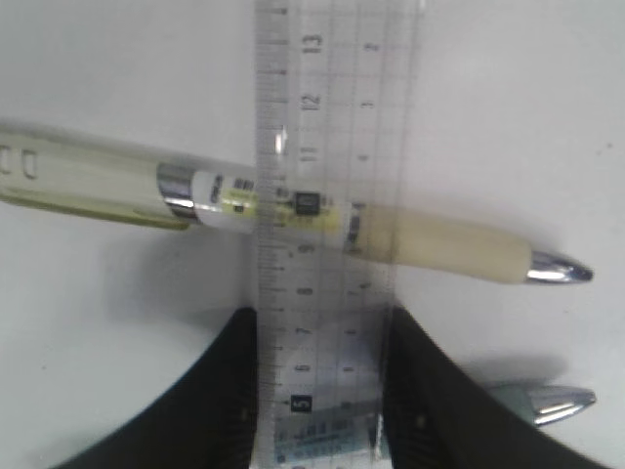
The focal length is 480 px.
Where along the depth axis is pixel <352, 32>, counting from the camera?
[a] 19.3 cm
[b] 8.9 cm
[c] 41.6 cm
[b] 8.9 cm

Let me know the depth of pixel <464, 126>.
[a] 14.1 cm
[b] 7.0 cm
[c] 9.9 cm
[d] 4.9 cm
[c] 9.9 cm

Camera distance of pixel <395, 91>?
[a] 9.4 cm
[b] 6.3 cm
[c] 14.1 cm
[d] 21.1 cm
[a] 9.4 cm

Work out how far pixel <466, 164> is from the camera's viewpoint.
[a] 10.2 cm
[b] 16.0 cm
[a] 10.2 cm

how far pixel <461, 32> from pixel <466, 164>
[a] 1.2 cm
[b] 5.7 cm
[c] 2.6 cm
[c] 2.6 cm

Is distance camera to pixel <461, 32> smaller than 4.1 cm?
[a] No
[b] Yes
[a] No

What's the camera's distance to pixel <374, 195>?
[a] 10.0 cm
[b] 18.9 cm
[a] 10.0 cm

Can you tell how far pixel <254, 86> is from the camera?
[a] 9.8 cm
[b] 20.4 cm
[a] 9.8 cm

